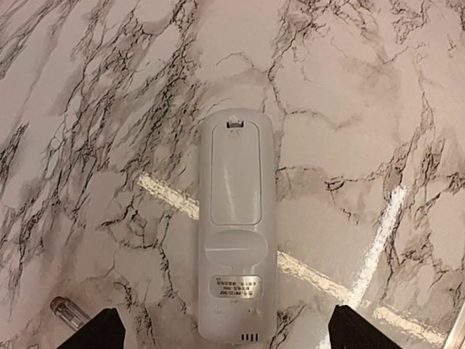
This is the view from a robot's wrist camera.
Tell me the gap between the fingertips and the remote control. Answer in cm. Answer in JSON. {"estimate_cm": 7.0}
